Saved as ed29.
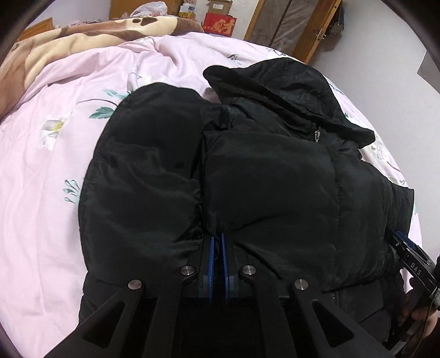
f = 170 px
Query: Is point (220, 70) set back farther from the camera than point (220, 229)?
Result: yes
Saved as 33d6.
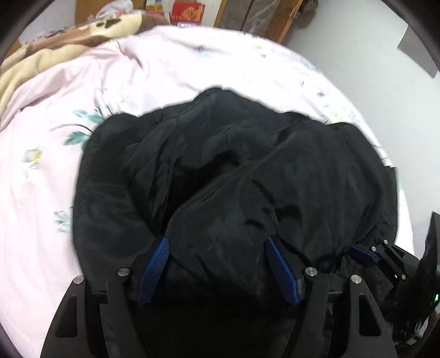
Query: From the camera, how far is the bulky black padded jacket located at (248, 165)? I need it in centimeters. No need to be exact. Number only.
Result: 15
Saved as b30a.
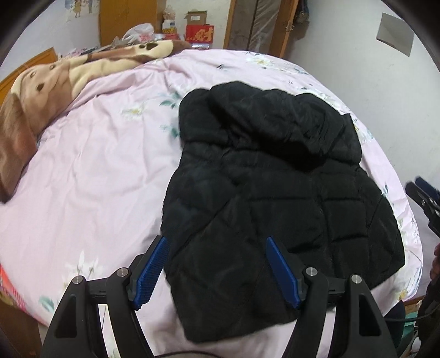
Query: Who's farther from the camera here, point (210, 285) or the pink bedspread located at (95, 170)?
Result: pink bedspread located at (95, 170)
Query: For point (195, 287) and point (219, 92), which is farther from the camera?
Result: point (219, 92)
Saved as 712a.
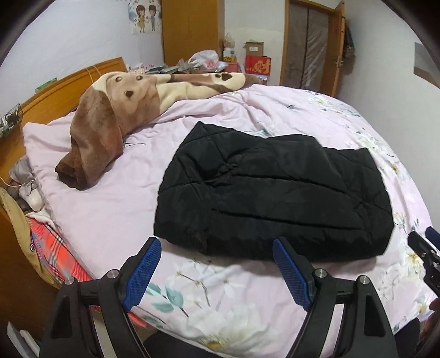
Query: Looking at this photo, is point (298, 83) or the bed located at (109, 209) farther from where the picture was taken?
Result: point (298, 83)
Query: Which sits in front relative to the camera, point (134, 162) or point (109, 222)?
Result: point (109, 222)
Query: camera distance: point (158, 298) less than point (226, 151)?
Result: yes
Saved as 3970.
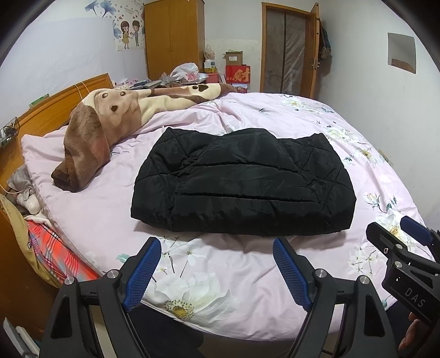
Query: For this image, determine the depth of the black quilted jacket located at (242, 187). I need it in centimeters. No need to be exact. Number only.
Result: 30
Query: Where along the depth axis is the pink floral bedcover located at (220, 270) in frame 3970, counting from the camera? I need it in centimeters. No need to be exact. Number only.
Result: 28
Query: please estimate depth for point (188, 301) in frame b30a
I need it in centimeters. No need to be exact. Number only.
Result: 16
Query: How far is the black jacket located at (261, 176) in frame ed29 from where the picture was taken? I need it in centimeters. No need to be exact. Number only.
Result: 12
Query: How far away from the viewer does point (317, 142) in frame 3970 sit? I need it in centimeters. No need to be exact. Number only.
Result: 36
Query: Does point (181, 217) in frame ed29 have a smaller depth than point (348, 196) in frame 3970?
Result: yes
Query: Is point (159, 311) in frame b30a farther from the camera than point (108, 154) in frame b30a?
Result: no
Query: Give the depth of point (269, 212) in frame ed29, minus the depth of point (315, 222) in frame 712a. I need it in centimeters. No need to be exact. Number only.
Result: -11
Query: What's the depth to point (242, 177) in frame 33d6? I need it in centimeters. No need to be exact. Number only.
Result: 14
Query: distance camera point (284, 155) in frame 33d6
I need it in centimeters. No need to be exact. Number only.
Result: 15
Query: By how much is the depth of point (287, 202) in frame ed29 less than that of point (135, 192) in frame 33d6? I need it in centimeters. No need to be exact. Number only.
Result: 3
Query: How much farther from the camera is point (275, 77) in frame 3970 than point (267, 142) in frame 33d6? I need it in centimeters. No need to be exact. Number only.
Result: 219
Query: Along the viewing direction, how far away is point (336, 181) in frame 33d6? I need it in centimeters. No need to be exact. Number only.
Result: 15
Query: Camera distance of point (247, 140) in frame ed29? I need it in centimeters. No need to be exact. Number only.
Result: 13
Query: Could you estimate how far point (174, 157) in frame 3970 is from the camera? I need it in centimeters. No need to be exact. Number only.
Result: 37
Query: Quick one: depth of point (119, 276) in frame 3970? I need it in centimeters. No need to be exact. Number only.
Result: 7
